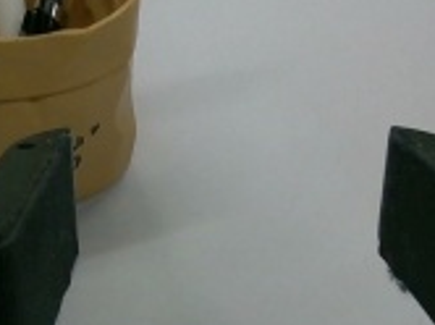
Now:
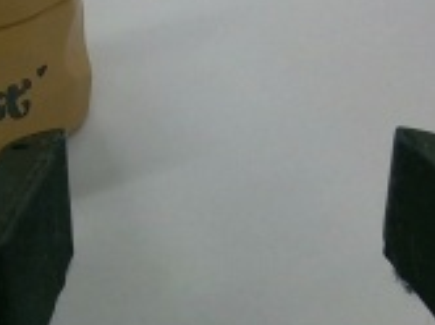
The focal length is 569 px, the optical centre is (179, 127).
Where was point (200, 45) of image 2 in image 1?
[233, 101]
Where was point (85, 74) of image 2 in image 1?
[130, 130]
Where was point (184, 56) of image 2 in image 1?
[218, 111]
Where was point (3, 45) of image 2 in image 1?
[63, 107]
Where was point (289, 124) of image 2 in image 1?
[318, 183]
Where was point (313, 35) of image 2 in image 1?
[340, 95]
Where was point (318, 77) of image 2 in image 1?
[345, 137]
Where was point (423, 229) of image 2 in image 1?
on the gripper
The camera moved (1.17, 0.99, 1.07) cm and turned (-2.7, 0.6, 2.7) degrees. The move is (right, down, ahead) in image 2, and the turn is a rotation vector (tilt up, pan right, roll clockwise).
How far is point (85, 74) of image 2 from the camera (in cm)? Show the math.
In image 1: (130, 130)
Lens distortion: small
With the camera's turn undone = (130, 130) rotated by (2.7, -0.6, -2.7) degrees = (124, 106)
Parallax in x = 124 − 85 = 39 px
Pixels from centre = 124 − 179 = -55 px
Depth = (focal length × move right − pixels from centre × move ahead) / parallax = (569 × 1.17 − (-55) × 1.07) / 39 = (665.73 − (-58.85)) / 39 = 724.58 / 39 = 18.6 cm
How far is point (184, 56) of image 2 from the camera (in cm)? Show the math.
In image 1: (218, 111)
Lens distortion: small
With the camera's turn undone = (218, 111) rotated by (2.7, -0.6, -2.7) degrees = (211, 82)
Parallax in x = 211 − 184 = 27 px
Pixels from centre = 211 − 179 = 32 px
Depth = (focal length × move right − pixels from centre × move ahead) / parallax = (569 × 1.17 − 32 × 1.07) / 27 = (665.73 − 34.24) / 27 = 631.49 / 27 = 23.4 cm
